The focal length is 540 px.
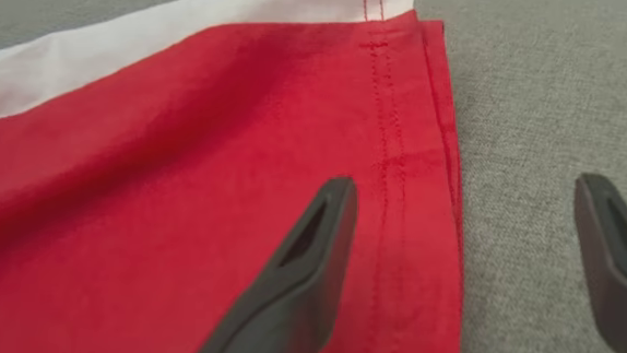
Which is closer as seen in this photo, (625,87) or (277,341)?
(277,341)

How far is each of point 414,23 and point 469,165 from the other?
5.0 centimetres

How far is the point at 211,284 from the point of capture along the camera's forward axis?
14.2cm

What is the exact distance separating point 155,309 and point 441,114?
3.52 inches

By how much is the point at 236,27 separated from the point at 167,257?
2.65 inches

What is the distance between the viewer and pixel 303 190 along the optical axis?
15.4 cm

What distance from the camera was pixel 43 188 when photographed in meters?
0.162

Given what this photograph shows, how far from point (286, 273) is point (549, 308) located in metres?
0.066

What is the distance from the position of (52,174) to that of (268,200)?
0.056 metres

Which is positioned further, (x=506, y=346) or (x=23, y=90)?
(x=23, y=90)

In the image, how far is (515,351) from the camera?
0.112 meters

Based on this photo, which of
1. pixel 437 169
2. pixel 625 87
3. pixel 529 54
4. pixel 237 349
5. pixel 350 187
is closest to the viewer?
pixel 237 349

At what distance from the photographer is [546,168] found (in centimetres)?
14.6

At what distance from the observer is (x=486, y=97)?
17.8cm

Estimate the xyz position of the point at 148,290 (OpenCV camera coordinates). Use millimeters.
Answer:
(-39, 27, 146)

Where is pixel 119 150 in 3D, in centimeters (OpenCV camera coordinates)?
(-5.1, -0.8, 16.5)

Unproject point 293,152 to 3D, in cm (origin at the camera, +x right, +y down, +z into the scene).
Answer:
(-0.6, -0.7, 16.2)

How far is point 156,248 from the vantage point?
0.154 metres

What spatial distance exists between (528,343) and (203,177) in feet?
0.327

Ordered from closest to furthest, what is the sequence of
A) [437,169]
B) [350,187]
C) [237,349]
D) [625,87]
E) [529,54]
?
[237,349] < [350,187] < [437,169] < [625,87] < [529,54]

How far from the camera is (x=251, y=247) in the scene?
0.146m

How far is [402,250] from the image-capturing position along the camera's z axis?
0.130 meters

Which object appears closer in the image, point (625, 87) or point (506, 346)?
point (506, 346)
